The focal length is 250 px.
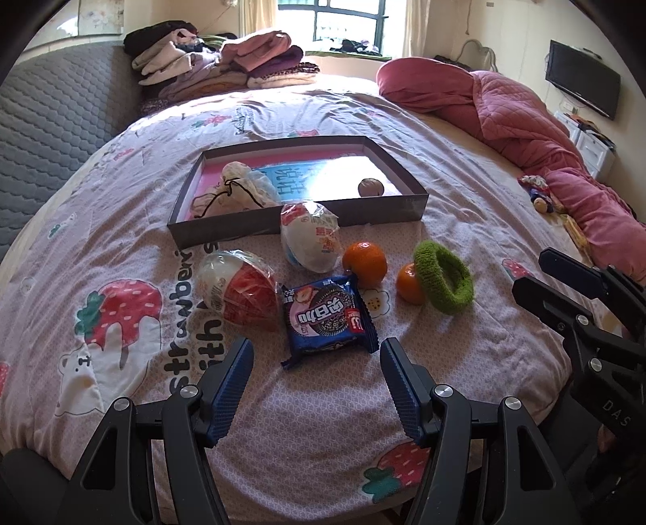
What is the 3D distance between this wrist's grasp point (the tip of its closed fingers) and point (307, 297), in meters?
0.059

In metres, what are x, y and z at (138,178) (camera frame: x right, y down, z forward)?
(-0.349, -0.191, 0.360)

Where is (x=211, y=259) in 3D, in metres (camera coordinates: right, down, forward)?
(-0.079, -0.013, 0.171)

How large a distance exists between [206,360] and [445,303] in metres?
0.194

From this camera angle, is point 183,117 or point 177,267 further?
point 183,117

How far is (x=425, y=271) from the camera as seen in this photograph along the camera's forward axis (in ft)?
0.608

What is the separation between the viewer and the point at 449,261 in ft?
0.730

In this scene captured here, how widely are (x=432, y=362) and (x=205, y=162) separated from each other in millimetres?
445

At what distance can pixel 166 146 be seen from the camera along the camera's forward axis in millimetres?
449

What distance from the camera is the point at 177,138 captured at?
0.475 metres

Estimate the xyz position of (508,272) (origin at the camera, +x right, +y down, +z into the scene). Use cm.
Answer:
(22.6, -0.6, 23.6)

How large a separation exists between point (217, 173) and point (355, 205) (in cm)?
24.8

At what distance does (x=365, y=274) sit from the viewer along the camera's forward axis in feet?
0.678

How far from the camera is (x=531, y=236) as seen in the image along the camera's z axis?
276mm

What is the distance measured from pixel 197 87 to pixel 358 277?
4.477ft

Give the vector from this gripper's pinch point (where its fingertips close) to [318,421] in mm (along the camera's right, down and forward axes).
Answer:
(0, 61, 16)

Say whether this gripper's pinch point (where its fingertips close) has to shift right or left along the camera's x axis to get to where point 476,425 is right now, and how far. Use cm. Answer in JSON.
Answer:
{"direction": "right", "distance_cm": 5.3}

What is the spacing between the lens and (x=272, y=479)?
12.4cm

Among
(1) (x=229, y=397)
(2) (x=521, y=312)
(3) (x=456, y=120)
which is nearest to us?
(1) (x=229, y=397)

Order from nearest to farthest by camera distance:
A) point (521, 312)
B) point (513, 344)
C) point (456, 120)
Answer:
point (513, 344)
point (521, 312)
point (456, 120)

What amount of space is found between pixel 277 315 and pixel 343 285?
0.056m

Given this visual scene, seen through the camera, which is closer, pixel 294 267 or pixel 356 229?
pixel 294 267

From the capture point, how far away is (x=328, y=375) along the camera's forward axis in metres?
0.169

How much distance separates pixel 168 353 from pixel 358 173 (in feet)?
1.127

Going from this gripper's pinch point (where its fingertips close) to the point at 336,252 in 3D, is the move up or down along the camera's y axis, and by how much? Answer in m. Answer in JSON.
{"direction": "up", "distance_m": 0.056}

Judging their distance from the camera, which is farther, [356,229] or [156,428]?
[356,229]

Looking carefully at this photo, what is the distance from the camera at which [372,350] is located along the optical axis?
0.176m
